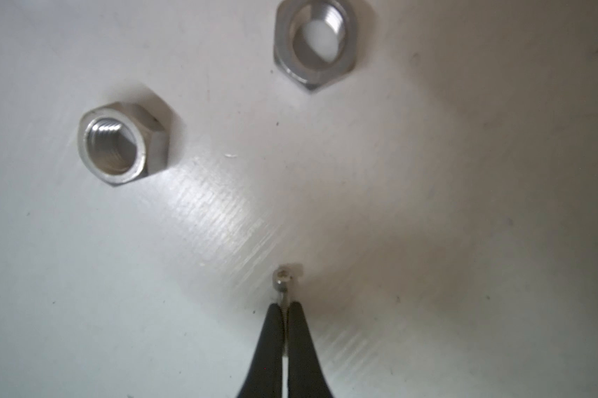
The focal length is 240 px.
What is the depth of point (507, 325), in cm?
9.4
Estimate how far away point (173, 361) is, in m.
0.11
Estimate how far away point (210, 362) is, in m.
0.11
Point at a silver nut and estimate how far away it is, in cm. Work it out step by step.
Pixel: (316, 2)
Edges: (274, 54), (356, 17)
Size in the image = sqrt((356 - 274)**2 + (54 - 17)**2) = 90 px
Actual size ~ 2.4 cm
Distance from the camera = focal length * actual size / size in the image = 240 * 2.4 / 90 = 6.4 cm
